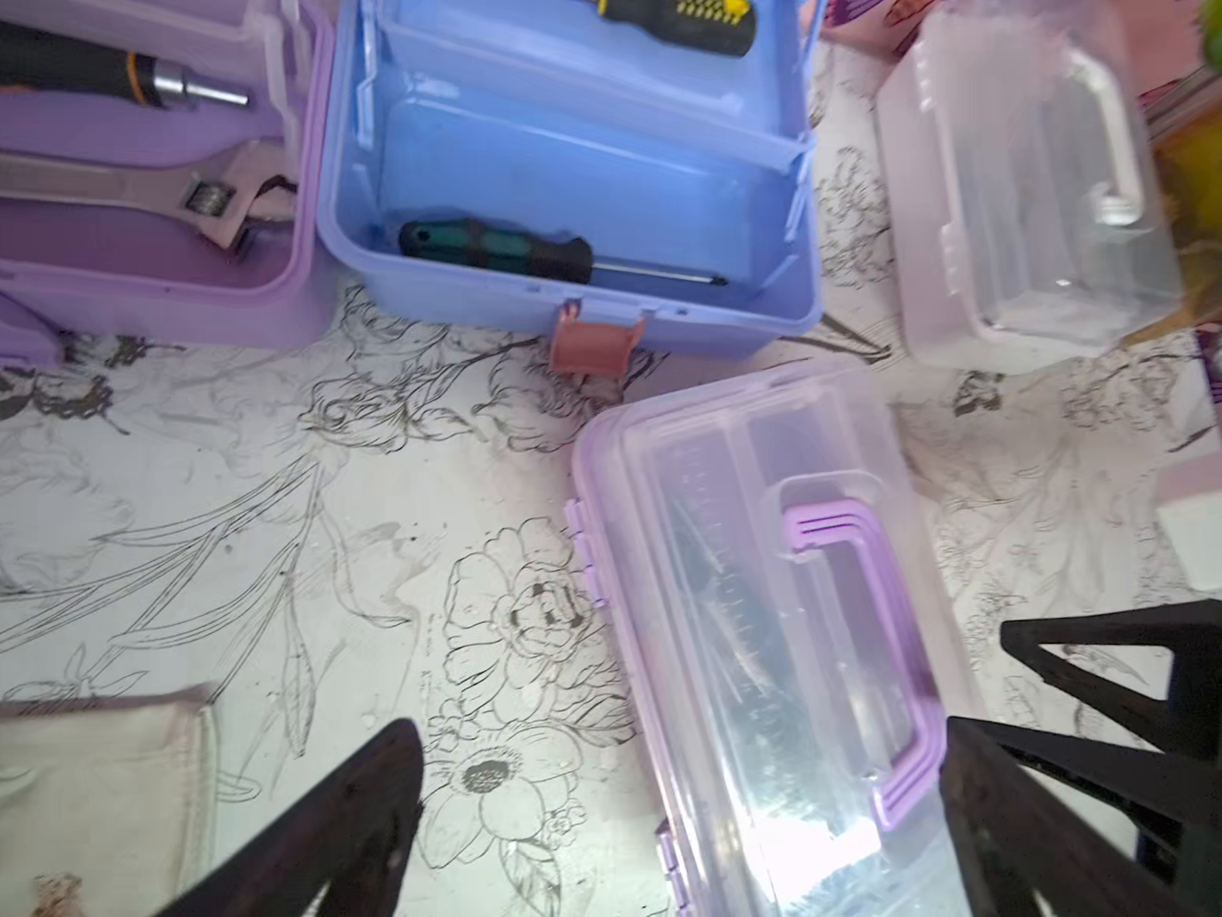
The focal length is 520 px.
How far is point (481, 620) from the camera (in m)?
0.29
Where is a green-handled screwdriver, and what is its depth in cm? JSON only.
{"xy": [473, 243], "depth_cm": 29.4}
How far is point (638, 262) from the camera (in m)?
0.36
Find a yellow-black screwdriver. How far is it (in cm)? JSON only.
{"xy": [690, 33], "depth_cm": 30.5}
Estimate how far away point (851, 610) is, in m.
0.24
